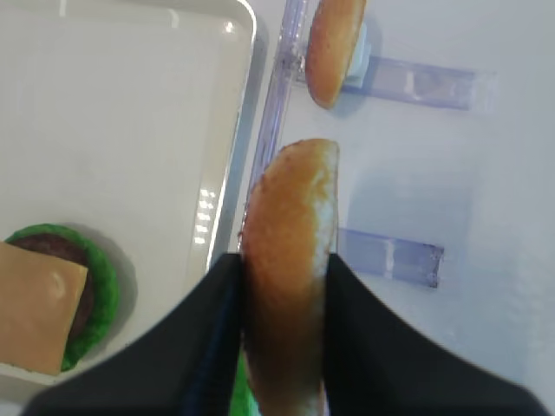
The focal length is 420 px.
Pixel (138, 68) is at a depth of 373 millimeters.
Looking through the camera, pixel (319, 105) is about 317 millimeters away.
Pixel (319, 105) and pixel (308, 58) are 37 millimeters apart.
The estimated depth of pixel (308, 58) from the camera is 295 millimeters.
